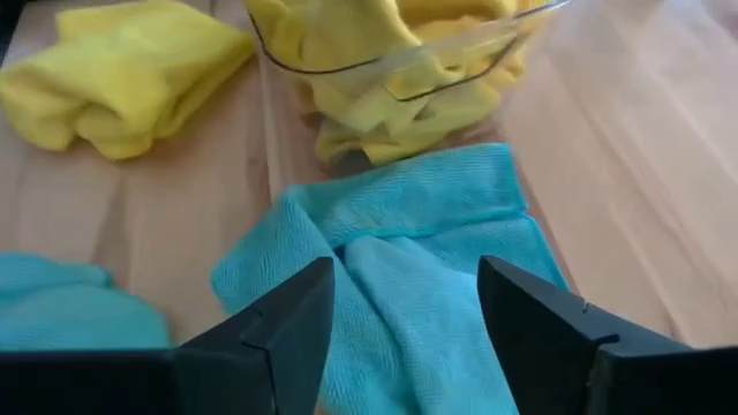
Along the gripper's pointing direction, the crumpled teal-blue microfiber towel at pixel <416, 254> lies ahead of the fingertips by 86 mm.
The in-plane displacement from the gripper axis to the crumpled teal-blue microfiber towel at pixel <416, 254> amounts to 11 mm right and 39 mm down.
